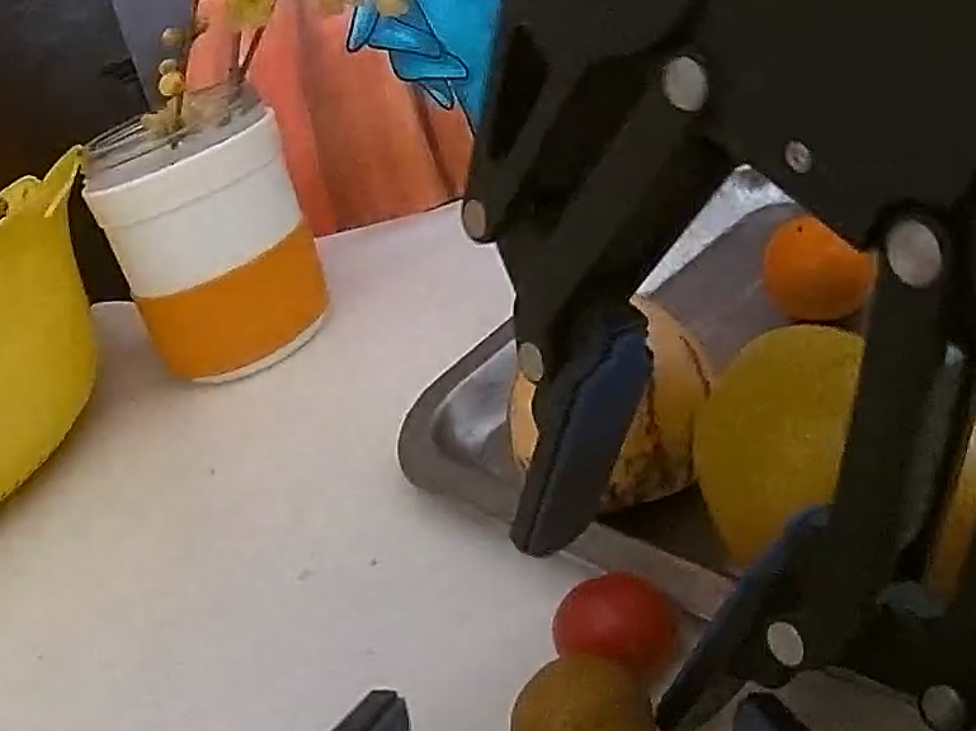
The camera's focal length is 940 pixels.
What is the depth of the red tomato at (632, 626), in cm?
18.2
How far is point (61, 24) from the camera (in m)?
0.533
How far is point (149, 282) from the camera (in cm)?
32.6
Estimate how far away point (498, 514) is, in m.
0.224
